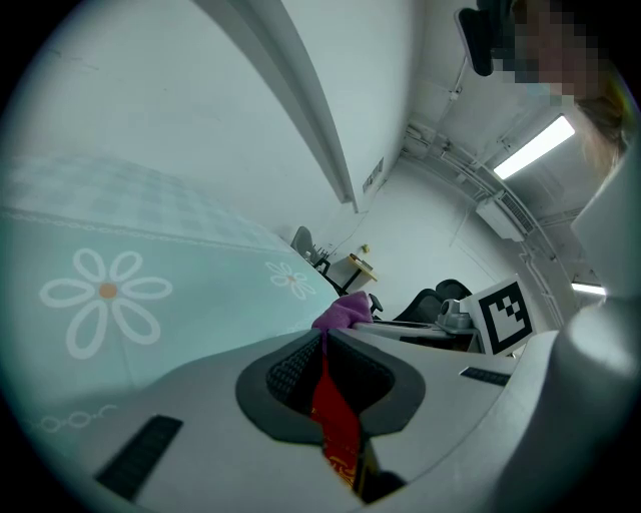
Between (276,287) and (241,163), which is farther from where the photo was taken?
(241,163)

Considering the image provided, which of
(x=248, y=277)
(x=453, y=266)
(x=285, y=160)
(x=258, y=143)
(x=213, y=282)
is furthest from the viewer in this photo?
(x=453, y=266)

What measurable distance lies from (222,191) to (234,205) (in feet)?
0.41

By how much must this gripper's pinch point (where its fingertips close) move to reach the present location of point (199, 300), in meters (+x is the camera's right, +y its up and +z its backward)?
(-0.171, -0.008, -0.058)

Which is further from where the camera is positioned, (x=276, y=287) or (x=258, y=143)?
(x=258, y=143)

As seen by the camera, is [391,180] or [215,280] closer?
[215,280]

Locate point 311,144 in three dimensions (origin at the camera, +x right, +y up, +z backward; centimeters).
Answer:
(-6.0, 78.2, -93.7)

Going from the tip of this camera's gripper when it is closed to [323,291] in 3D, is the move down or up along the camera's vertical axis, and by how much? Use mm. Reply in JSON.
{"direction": "down", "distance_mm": 61}

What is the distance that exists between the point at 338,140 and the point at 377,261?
2.14 metres

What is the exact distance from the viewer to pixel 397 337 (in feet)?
0.43

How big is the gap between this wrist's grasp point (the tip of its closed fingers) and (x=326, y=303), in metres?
0.30

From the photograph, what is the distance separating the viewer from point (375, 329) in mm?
147

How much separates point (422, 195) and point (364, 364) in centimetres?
321.7

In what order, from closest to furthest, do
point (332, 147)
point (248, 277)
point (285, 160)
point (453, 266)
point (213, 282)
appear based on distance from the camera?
point (213, 282) < point (248, 277) < point (285, 160) < point (332, 147) < point (453, 266)

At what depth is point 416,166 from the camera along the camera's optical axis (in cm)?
242.6

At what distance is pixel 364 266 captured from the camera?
2418 mm

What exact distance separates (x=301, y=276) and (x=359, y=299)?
0.954 ft

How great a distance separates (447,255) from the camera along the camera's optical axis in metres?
2.27

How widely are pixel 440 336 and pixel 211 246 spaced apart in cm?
39.7

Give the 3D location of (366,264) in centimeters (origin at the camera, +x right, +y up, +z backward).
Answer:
(77.5, -16.3, -250.3)

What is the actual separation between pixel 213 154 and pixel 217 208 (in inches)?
11.30

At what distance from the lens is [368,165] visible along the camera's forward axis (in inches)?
62.65

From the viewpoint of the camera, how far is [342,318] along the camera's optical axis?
0.16 meters

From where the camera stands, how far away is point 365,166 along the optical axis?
5.069 ft

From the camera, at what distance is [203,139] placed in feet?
1.39

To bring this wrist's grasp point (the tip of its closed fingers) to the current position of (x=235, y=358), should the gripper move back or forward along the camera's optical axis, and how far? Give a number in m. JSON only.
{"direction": "back", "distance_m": 0.052}

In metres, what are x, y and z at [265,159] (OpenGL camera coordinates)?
(-0.309, 0.538, -0.748)
